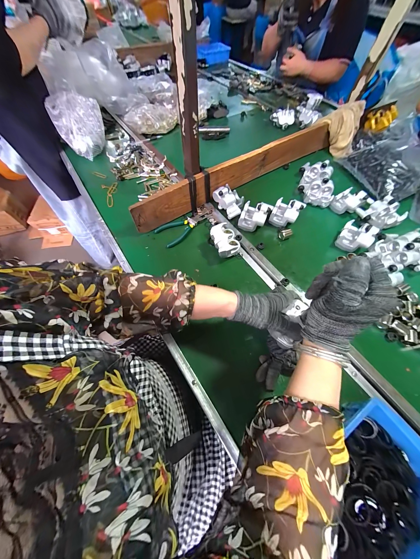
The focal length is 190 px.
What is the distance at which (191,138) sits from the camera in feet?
1.405

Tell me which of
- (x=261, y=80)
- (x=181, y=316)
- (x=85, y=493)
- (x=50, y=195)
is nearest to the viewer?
(x=85, y=493)

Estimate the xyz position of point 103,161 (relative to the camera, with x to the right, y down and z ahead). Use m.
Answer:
(-0.380, -0.423, 0.684)

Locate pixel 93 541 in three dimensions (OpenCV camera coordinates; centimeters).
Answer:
(-7.5, 16.9, 12.3)

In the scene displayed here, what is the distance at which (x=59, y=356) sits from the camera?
18.6 centimetres

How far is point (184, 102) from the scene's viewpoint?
0.372 m

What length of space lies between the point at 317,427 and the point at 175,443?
239mm

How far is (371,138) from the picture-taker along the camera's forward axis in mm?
688

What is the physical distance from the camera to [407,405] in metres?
0.345

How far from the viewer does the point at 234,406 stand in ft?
1.140

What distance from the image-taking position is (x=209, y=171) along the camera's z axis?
50.1 cm

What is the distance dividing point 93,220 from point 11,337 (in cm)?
92.4

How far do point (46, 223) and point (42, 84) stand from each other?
38.39 inches

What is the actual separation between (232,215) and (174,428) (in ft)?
1.620

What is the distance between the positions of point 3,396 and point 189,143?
0.511 metres

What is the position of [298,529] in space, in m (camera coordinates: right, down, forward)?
(0.073, 0.207, 0.158)

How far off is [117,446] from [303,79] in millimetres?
1553

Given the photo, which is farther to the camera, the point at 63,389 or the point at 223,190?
the point at 223,190

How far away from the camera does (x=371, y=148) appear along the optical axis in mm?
605

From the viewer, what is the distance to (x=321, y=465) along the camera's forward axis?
178 mm

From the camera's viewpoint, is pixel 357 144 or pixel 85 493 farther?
pixel 357 144

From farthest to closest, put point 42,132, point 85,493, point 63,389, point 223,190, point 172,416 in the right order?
point 42,132 > point 223,190 > point 172,416 > point 63,389 > point 85,493
